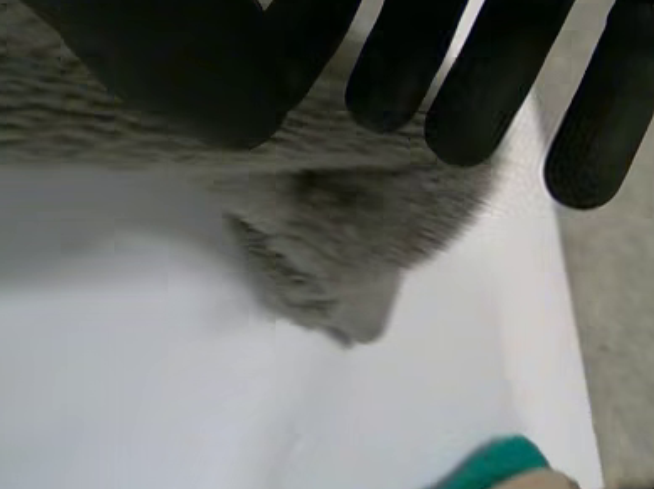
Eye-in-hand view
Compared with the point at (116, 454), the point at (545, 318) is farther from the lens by 11 inches.
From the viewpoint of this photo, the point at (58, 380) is 6 inches away.
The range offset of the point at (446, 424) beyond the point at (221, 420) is 4 inches.
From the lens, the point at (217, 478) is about 7 inches away.
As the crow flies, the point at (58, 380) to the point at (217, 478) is 2 inches.
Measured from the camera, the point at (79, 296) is 6 inches away.
